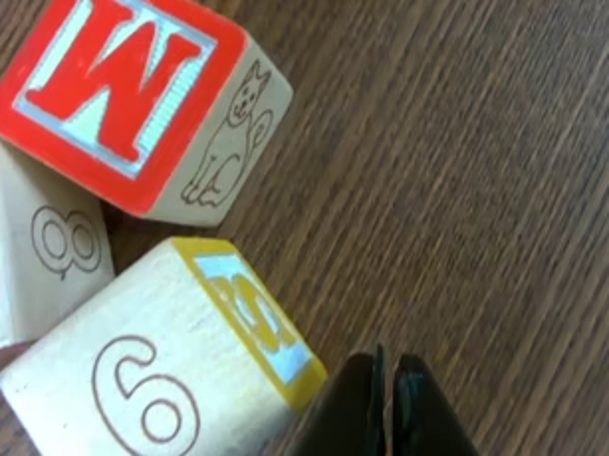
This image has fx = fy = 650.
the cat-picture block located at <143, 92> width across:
3.9cm
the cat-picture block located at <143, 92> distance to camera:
9.1cm
